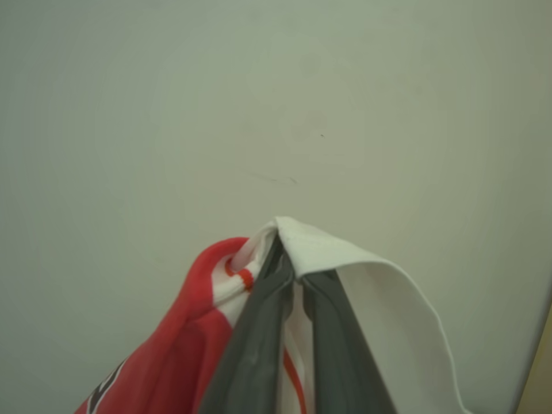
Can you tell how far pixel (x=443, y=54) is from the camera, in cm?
Around 42.6 centimeters.
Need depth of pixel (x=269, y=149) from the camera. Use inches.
Approximately 17.7 inches.
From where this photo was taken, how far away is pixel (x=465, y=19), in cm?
The depth is 41.9 centimeters.
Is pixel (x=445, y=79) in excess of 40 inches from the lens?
no
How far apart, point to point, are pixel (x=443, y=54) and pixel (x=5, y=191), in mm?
Somewhere around 695 millimeters.
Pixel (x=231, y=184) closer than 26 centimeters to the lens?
no
